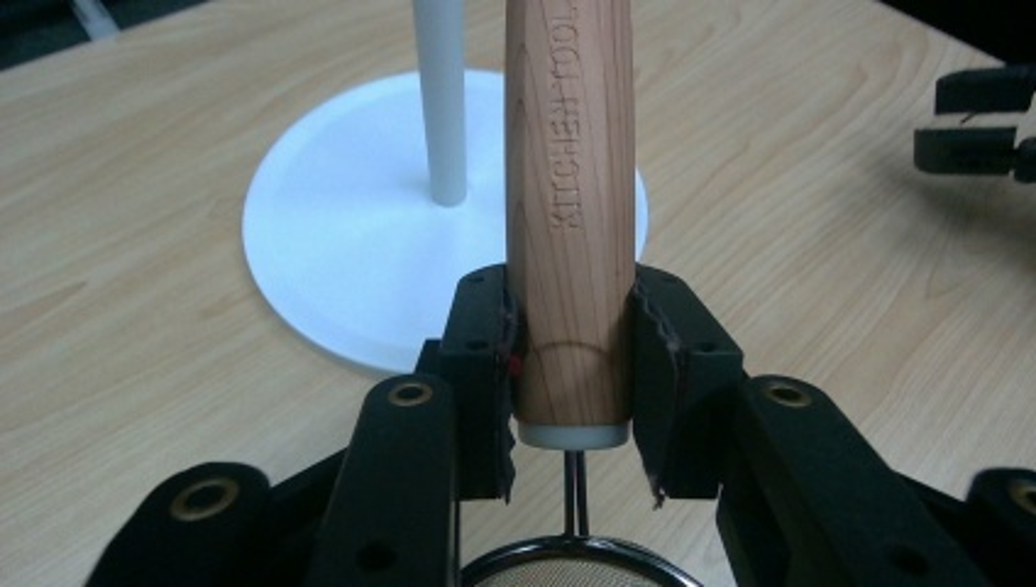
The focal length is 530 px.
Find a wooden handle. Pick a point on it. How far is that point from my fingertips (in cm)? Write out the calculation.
Where the fingertips would meet: pixel (565, 303), depth ≈ 11.2 cm
Wooden handle: pixel (570, 47), depth ≈ 9.4 cm
Forward = object depth - fingertip depth = 9.4 - 11.2 = -1.8 cm
Right of the fingertips ≈ -0.1 cm
Down from the fingertips ≈ -4.6 cm
Straight-line distance = √(forward² + right² + down²) = √((-1.8)² + (-0.1)² + (-4.6)²) = 4.9 cm
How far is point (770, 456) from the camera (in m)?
0.063
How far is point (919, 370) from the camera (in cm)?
25.1
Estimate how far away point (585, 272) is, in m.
0.095
